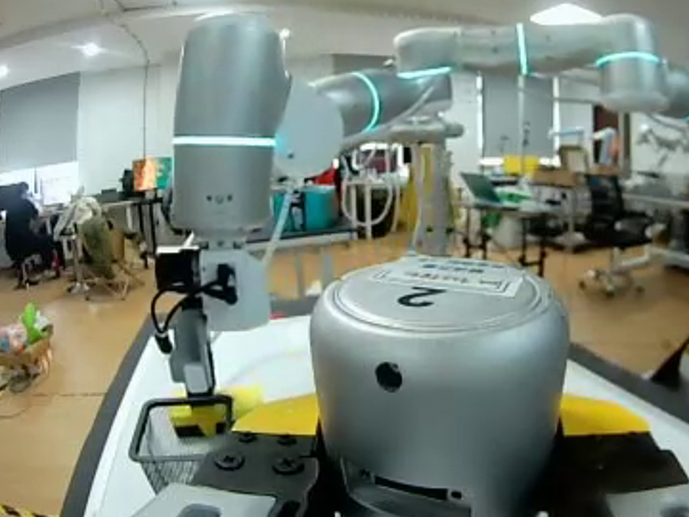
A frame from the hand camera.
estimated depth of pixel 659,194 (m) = 2.60
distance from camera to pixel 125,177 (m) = 4.42
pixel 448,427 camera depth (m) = 0.07
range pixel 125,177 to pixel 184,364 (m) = 4.94
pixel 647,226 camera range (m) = 2.69
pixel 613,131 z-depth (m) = 4.08
